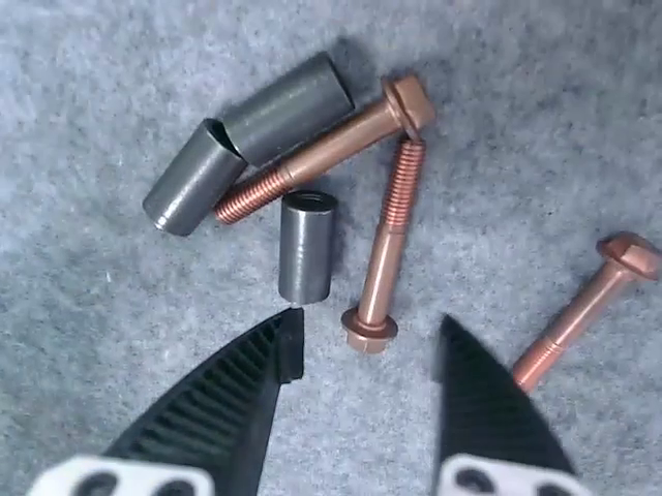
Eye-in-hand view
Operator: Quick one: depth of the spot at (146, 262)? (in cm) Just the number.
Robot: 16.6
Operator: Say whether the spot at (605, 365) sits closer to the lens than the spot at (511, 453) does.
Robot: Nope.
Operator: depth check: the spot at (24, 157) vs the spot at (537, 473), which is farther
Robot: spot at (24, 157)
